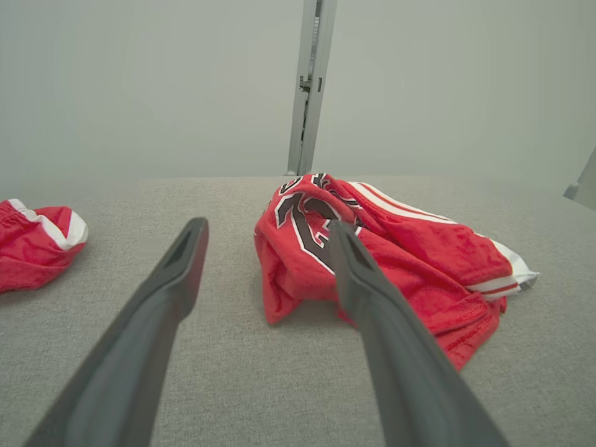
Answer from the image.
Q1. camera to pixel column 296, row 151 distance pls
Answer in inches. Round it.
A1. Looking through the camera, pixel column 296, row 151 is about 35 inches away.

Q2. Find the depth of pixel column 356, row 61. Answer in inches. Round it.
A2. The image puts pixel column 356, row 61 at a depth of 31 inches.

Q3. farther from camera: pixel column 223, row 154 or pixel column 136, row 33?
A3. Comparing pixel column 136, row 33 and pixel column 223, row 154, the more distant object is pixel column 223, row 154.

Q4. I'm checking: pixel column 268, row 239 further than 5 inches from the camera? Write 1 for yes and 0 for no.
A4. 1

